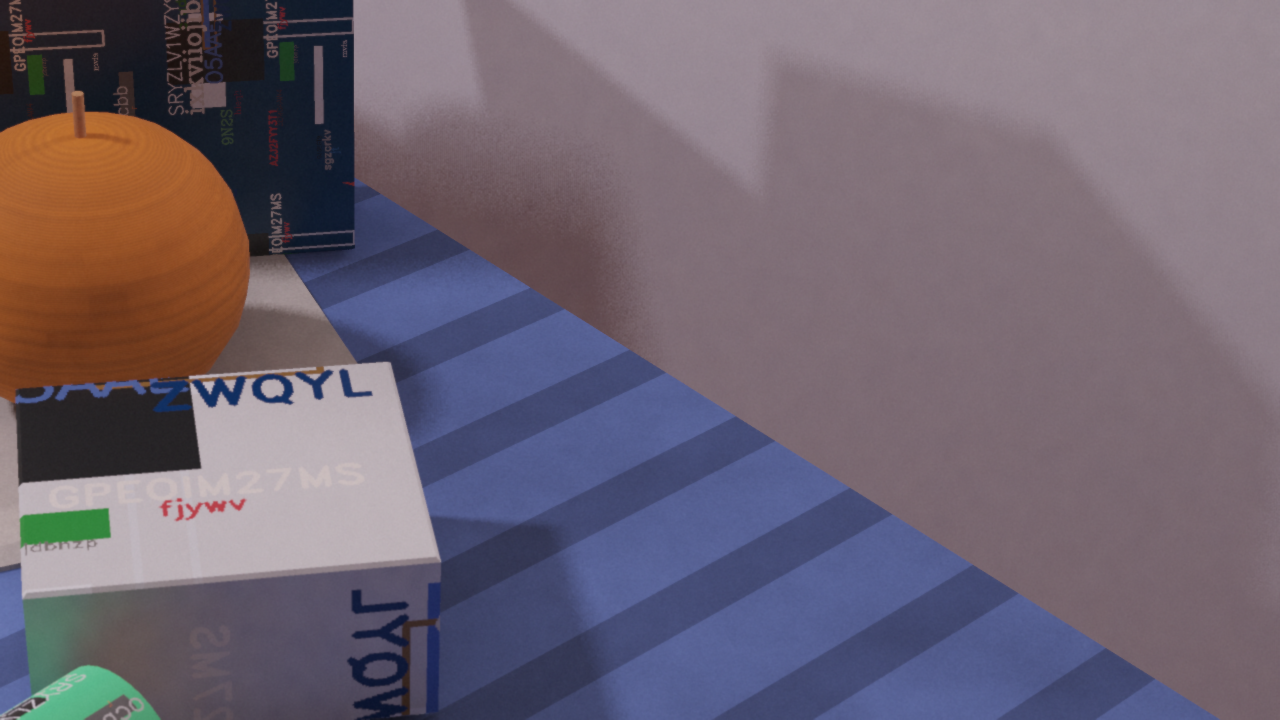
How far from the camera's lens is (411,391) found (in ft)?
1.971

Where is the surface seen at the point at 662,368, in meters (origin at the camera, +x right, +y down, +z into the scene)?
(0.010, 0.004, 1.105)

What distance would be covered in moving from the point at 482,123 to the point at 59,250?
1.995 ft

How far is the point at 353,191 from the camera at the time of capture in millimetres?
641

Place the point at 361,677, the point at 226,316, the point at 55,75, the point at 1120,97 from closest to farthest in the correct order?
the point at 361,677 < the point at 226,316 < the point at 55,75 < the point at 1120,97

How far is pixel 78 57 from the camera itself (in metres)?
0.604

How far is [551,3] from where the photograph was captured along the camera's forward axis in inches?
42.33

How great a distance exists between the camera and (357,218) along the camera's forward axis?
0.667m

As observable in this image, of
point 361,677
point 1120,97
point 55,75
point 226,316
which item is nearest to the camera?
point 361,677

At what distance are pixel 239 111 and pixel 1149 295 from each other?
15.07 inches

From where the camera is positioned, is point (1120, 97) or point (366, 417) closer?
point (366, 417)

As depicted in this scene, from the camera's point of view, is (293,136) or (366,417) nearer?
(366,417)

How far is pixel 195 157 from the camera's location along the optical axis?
1.866 feet

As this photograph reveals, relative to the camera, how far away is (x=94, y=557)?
1.566 ft

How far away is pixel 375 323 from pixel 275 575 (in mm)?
156

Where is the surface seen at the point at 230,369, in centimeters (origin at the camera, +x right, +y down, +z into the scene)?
(-9.6, 0.2, 60.2)

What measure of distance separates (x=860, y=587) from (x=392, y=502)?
11.0 cm

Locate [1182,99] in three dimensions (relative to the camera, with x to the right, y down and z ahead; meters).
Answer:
(0.179, -0.086, 0.848)

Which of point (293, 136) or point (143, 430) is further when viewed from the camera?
point (293, 136)

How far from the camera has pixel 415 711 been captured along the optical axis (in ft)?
1.648

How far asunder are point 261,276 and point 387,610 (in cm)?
17.1

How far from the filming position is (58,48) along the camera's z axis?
60.2 cm

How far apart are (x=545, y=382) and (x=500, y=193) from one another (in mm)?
549
